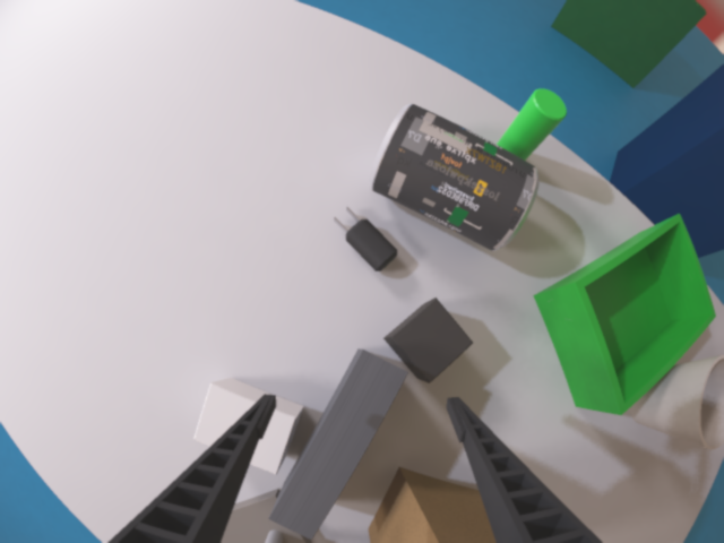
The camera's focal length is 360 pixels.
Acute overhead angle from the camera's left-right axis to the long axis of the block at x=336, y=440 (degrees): 62°
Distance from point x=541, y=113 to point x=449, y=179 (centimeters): 9.2 centimetres
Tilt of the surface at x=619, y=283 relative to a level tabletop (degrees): 0°
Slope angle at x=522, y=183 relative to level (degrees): 3°
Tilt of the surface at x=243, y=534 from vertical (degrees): 90°
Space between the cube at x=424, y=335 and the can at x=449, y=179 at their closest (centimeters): 5.3 centimetres
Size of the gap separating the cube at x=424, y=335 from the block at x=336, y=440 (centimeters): 0.8 centimetres
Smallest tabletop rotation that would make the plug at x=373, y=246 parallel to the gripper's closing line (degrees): 46°
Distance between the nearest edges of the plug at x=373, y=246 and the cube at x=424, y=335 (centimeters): 4.0 centimetres
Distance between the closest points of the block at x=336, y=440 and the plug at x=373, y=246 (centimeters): 5.9 centimetres
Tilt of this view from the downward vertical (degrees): 13°
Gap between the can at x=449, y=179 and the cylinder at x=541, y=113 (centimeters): 2.0 centimetres
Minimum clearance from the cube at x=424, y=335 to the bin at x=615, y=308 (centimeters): 8.1 centimetres
